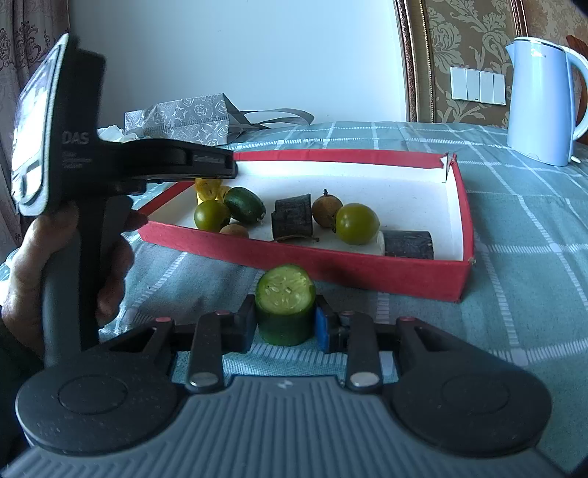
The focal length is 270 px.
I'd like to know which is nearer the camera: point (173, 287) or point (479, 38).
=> Point (173, 287).
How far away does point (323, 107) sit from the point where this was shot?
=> 0.737 m.
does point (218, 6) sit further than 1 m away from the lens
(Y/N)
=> N.
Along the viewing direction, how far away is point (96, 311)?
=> 0.129 m.
